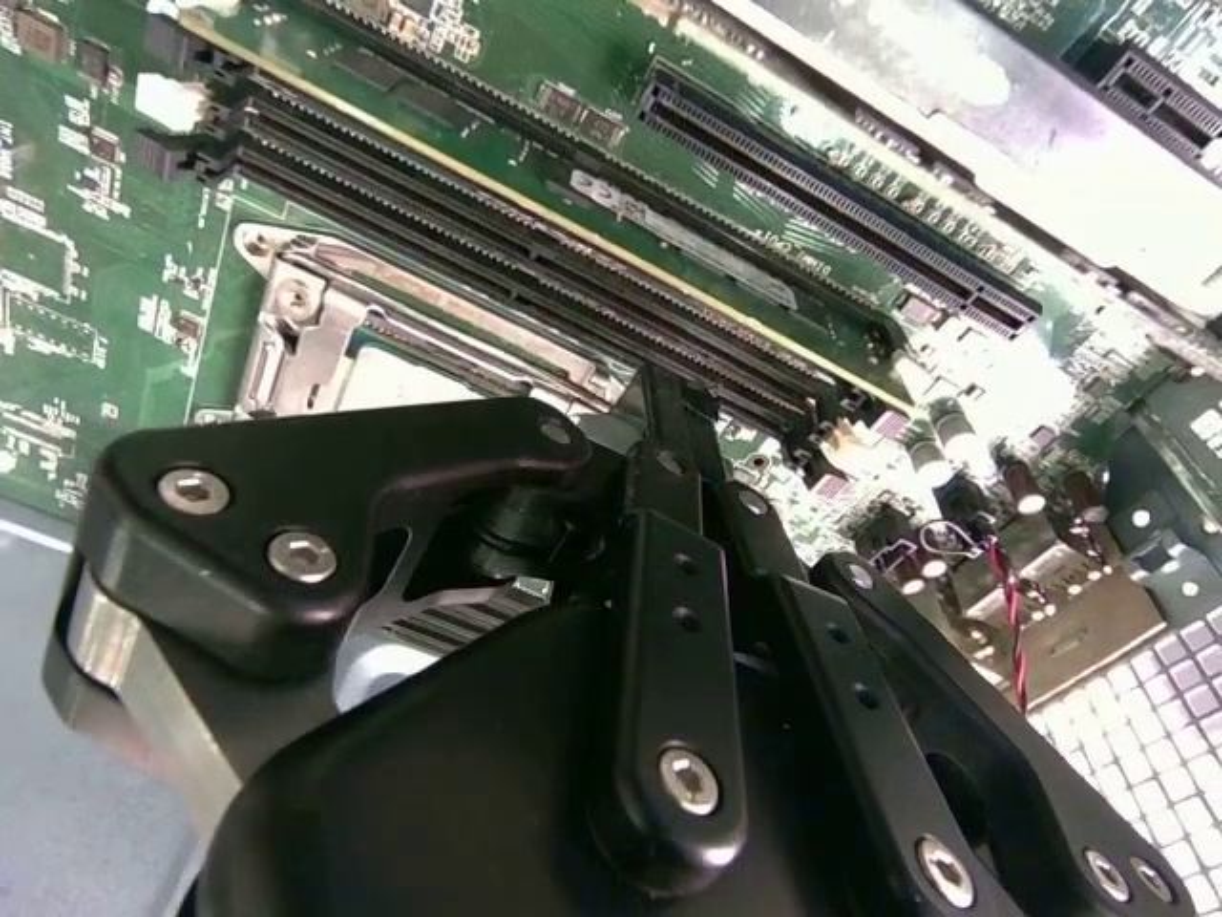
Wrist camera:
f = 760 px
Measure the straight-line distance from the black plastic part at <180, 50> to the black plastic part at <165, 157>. 0.019 metres.
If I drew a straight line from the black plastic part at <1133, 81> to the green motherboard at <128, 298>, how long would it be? 0.204 metres.
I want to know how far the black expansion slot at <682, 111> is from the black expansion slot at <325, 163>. 0.070 metres.
